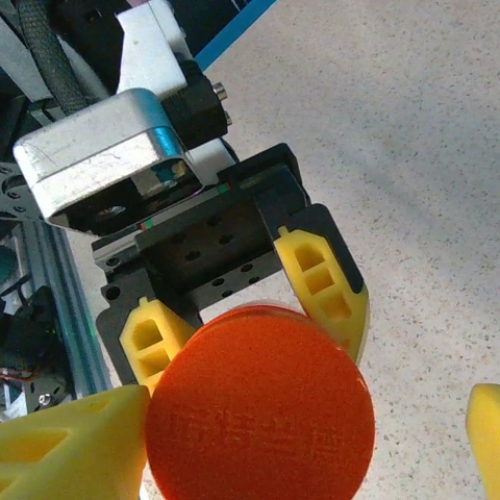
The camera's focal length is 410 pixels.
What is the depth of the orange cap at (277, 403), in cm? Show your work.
Actual size ≈ 4.7 cm
Edge pixels: (151, 403), (371, 403)
Size in pixels = 371 - 151 = 220 px
Distance from the camera = focal length × actual size / size in pixels = 410 × 4.7 / 220 = 8.8 cm
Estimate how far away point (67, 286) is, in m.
0.612
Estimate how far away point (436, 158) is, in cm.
41.4
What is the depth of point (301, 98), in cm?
54.7
